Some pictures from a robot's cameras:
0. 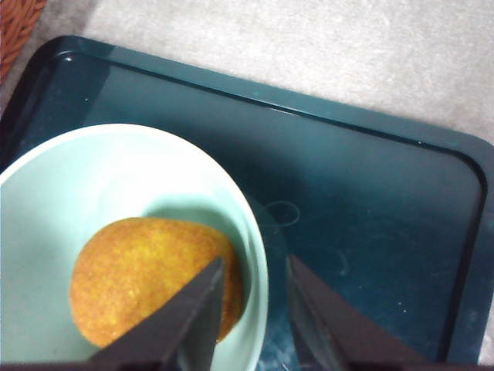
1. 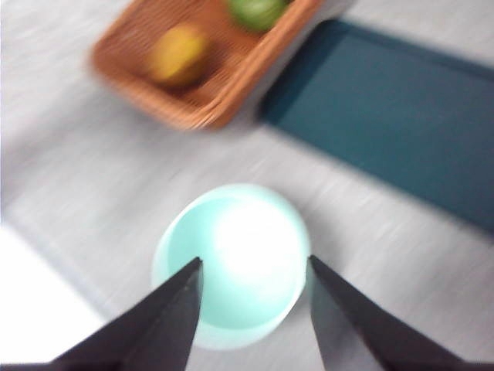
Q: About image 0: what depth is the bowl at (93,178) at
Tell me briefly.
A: Roughly 6.0 in from the viewpoint.
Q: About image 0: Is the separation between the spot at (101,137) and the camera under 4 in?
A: Nope.
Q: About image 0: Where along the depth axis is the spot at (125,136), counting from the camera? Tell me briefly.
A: 5.3 in from the camera.
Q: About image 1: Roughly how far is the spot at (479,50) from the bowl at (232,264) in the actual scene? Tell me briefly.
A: Straight line: 12.7 in.
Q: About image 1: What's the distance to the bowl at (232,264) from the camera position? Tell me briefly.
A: Looks like 12.7 in.
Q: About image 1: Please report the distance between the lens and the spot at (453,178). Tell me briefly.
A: Close to 11.9 in.
